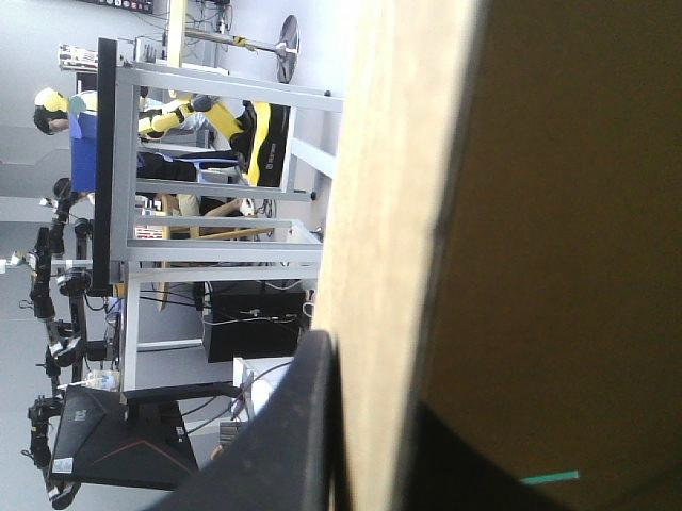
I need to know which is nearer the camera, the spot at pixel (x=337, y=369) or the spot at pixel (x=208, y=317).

the spot at pixel (x=337, y=369)

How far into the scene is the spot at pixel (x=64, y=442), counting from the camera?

1.51 meters

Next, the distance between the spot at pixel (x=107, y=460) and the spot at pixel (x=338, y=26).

2.60 meters

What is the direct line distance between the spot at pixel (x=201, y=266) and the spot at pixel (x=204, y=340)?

0.52 meters

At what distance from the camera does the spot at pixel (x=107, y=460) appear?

1.46 meters

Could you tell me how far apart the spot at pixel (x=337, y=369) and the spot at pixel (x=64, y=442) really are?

1.70 meters

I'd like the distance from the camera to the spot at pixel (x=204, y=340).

2.59 meters

